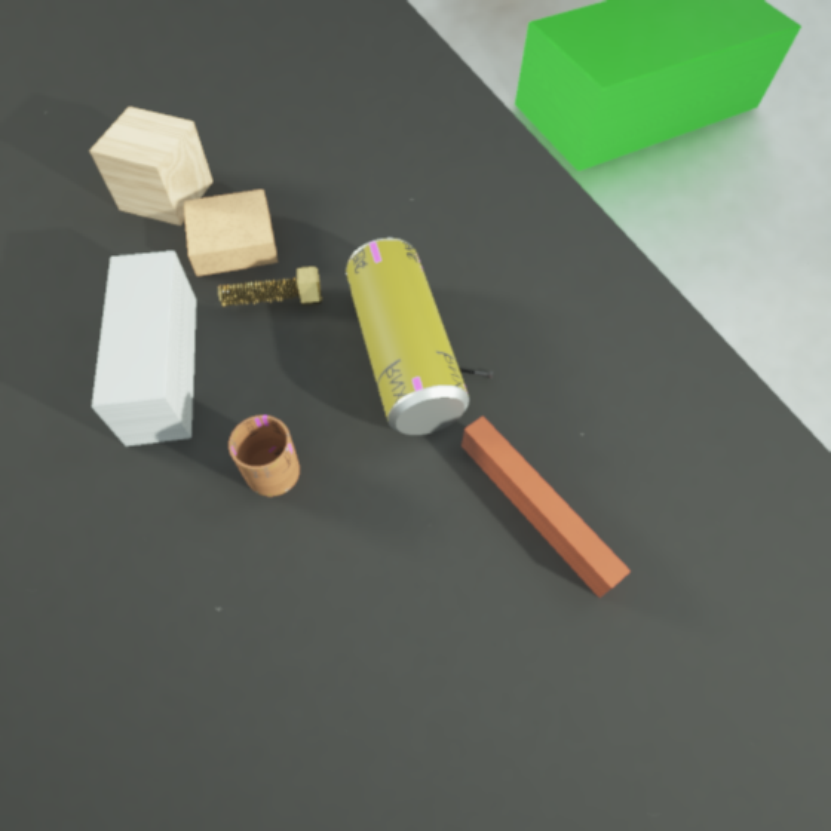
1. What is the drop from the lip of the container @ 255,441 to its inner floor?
3.8cm
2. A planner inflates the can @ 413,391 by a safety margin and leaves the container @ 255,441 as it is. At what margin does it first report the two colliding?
6.0cm
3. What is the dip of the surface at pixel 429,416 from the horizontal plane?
90°
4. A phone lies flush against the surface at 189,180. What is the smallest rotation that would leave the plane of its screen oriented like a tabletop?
90°
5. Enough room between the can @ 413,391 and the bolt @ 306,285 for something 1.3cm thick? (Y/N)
Y
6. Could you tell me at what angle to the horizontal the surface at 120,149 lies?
1°
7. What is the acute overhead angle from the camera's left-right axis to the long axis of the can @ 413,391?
75°
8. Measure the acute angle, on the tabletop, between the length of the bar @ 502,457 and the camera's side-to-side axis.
52°
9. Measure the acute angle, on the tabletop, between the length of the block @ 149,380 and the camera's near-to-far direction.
11°
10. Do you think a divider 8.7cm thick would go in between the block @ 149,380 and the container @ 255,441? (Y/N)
N
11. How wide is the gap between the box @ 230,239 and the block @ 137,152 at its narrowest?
0.7cm
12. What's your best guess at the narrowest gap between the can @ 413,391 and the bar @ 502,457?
1.0cm
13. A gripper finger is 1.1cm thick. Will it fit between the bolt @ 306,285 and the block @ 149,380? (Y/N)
Y
